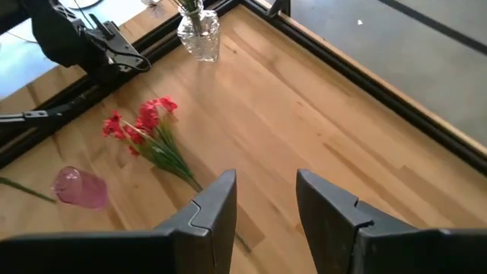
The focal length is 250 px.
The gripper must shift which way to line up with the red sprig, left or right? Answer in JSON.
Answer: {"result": "left"}
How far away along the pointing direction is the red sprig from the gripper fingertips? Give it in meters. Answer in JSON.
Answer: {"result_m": 0.355}
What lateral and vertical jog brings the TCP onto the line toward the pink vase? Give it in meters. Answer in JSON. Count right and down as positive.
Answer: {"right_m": -0.284, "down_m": 0.160}
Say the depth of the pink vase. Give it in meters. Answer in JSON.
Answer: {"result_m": 0.397}
